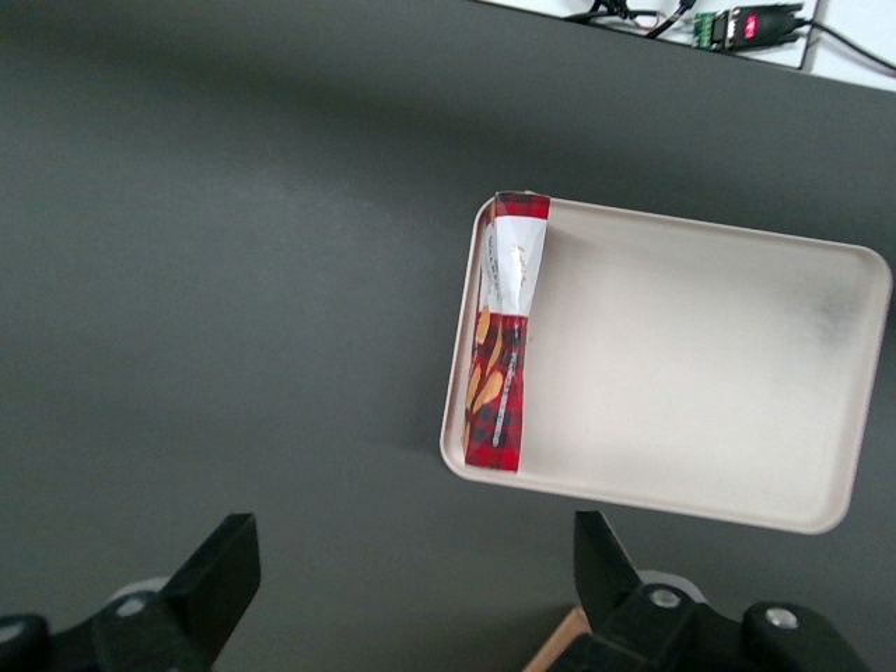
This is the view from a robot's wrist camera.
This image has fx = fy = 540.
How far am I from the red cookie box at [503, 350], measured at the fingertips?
Around 9.9 inches
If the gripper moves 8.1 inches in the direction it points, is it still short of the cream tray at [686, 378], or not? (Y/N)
Y
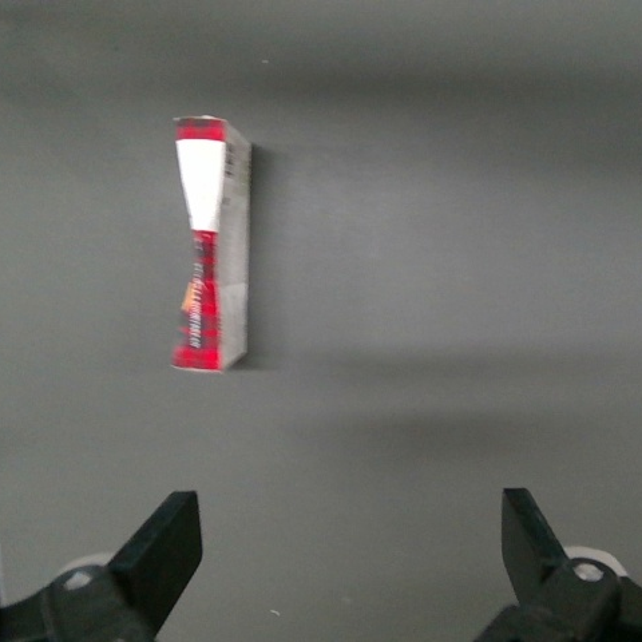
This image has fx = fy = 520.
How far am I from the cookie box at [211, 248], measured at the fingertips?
Around 12.8 inches
